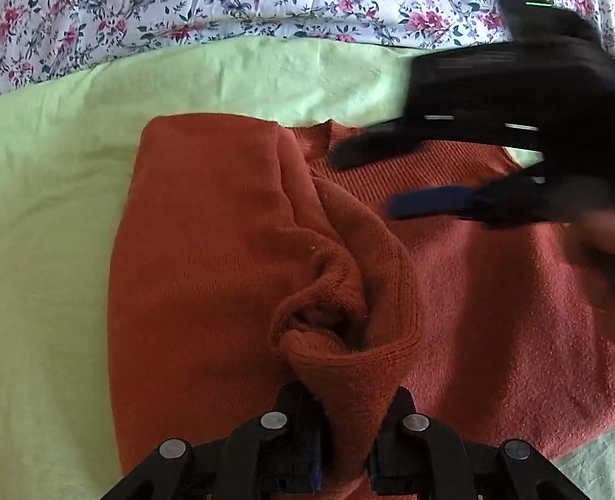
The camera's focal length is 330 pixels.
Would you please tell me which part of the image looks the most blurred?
The black device at upper right
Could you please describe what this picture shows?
A gripper is pinching a fold of a rust-coloured knitted garment laid on a light green cloth, with a blurry black device at the right and floral fabric along the top.
Need depth of the rust sweater at column 487, row 298 from the camera. Answer in a sentence.
From the viewpoint of this photo, the rust sweater at column 487, row 298 is 0.184 m away.
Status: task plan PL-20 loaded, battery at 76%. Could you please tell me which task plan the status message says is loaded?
The loaded task plan is PL-20.
